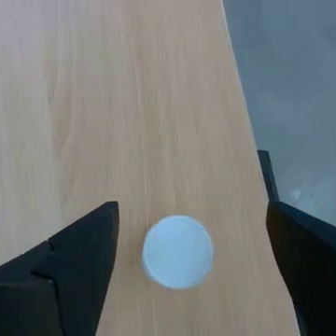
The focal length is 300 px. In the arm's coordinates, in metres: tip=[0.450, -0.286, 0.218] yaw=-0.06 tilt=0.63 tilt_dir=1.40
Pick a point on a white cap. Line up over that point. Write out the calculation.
White cap: pixel (178, 252)
Where the gripper would land: (198, 218)
Offset right in the picture ~ -0.007 m
Offset up in the picture ~ -0.012 m
Picture right, in the arm's axes = (cos(yaw), sin(yaw)) = (cos(-0.06), sin(-0.06)) = (0.998, -0.060)
Picture up, in the arm's axes = (-sin(yaw), cos(yaw)) = (0.060, 0.998)
Move = offset right * picture right + offset up * picture up = -0.007 * (0.998, -0.060) + (-0.012) * (0.060, 0.998) = (-0.008, -0.012) m
New position = tip + move = (0.450, -0.286) + (-0.008, -0.012) = (0.442, -0.298) m
Length of the move = sqrt((-0.008)**2 + (-0.012)**2) = 0.014 m
Lined up before the move (within 0.02 m)? 0.014 < 0.02, so yes
